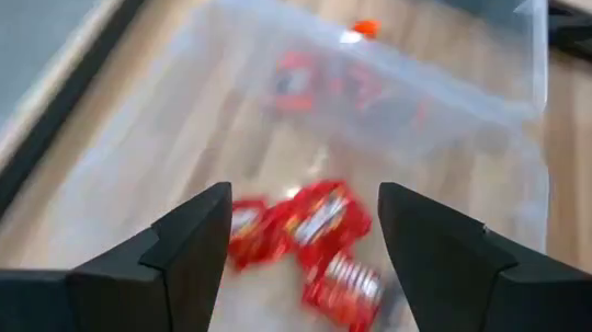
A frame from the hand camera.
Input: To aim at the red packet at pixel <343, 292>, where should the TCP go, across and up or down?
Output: 4.4 centimeters right and 16.9 centimeters down
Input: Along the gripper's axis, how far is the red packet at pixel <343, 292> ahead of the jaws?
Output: 14.1 centimeters
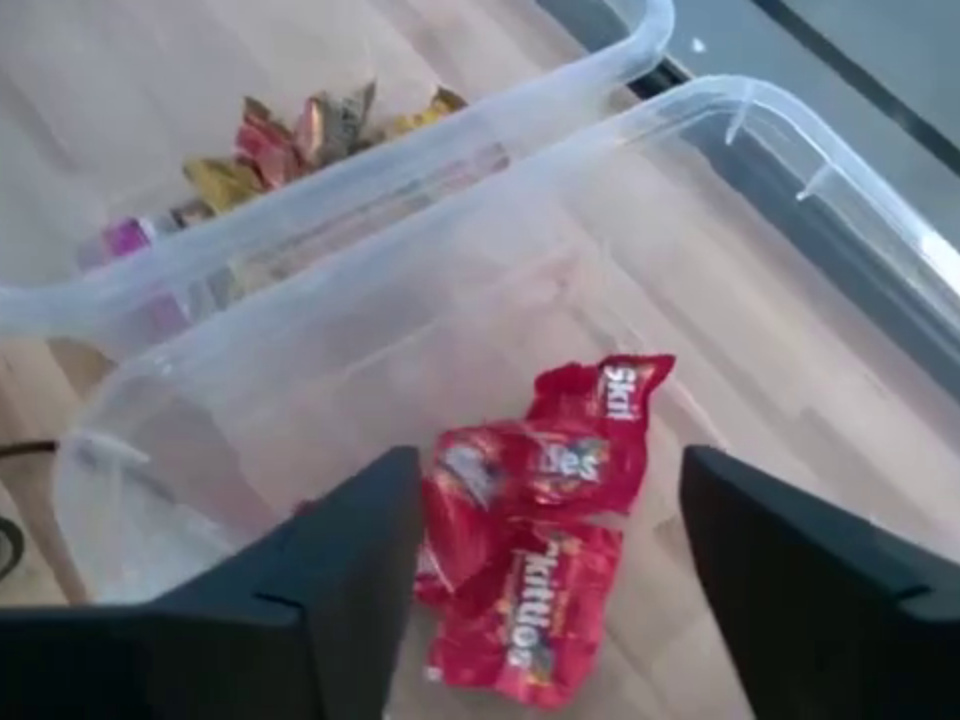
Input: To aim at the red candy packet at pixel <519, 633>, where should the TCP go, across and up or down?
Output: 0.2 centimeters left and 14.6 centimeters down
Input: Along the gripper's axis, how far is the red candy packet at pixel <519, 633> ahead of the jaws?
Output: 11.9 centimeters
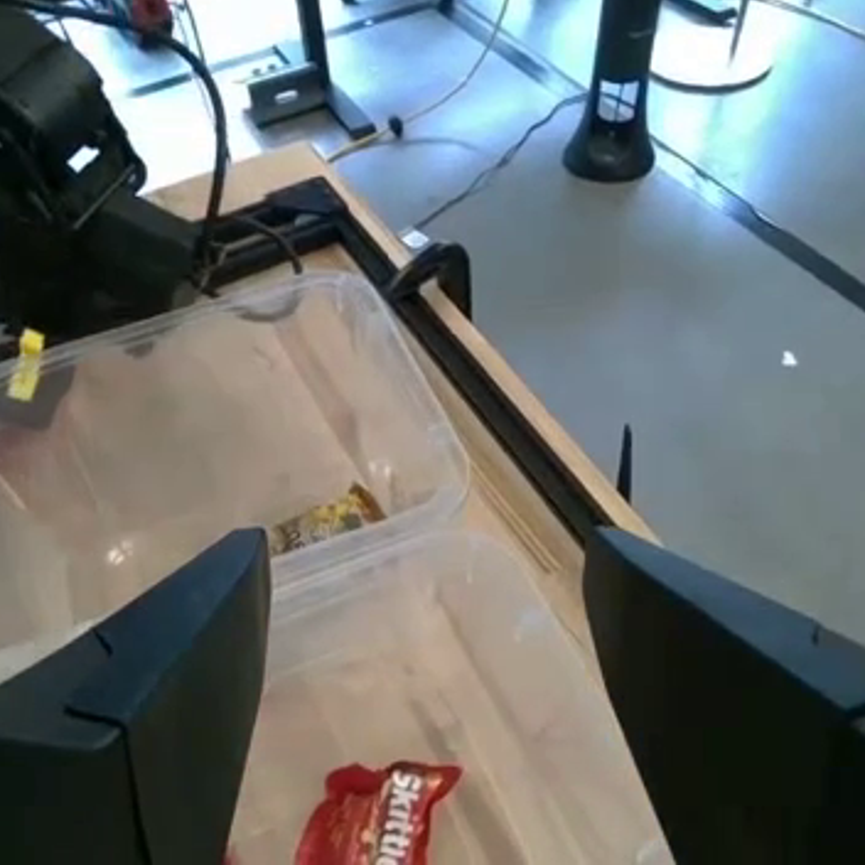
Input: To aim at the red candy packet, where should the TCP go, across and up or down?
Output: 1.0 centimeters left and 25.4 centimeters down
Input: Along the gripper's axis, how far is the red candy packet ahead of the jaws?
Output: 18.7 centimeters
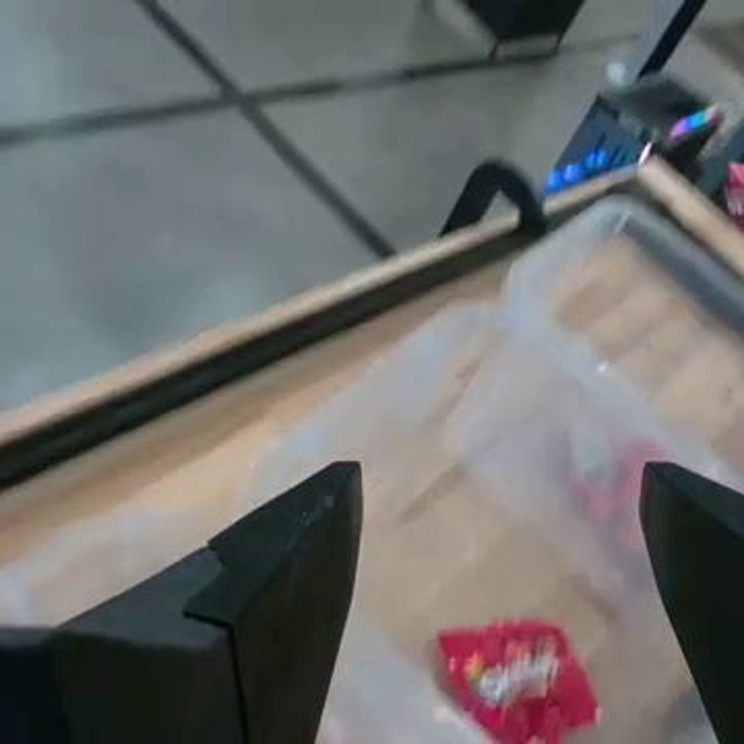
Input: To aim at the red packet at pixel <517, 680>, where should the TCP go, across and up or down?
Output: 2.8 centimeters right and 24.2 centimeters down
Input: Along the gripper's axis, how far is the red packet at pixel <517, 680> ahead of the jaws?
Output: 20.8 centimeters
